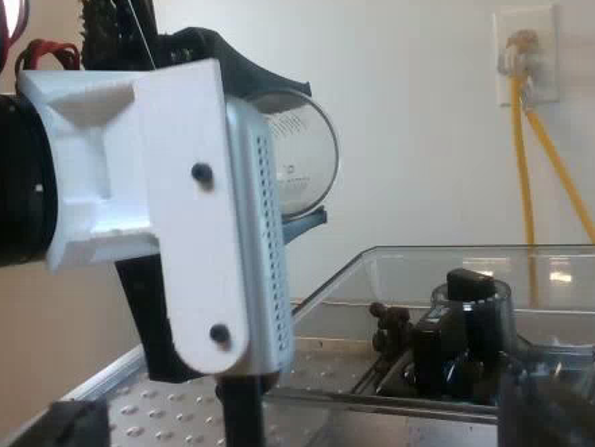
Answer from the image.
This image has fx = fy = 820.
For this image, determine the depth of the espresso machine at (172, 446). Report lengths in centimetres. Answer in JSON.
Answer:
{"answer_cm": 38.0}
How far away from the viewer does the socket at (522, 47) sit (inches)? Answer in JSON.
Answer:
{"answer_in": 41.6}
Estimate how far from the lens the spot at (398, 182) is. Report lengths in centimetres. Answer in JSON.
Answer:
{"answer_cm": 118.7}
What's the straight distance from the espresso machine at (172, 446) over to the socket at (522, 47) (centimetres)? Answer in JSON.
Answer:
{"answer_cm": 82.5}
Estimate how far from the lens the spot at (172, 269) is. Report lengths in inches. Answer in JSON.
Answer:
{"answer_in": 9.1}
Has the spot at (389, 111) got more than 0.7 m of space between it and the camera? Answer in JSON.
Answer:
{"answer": true}
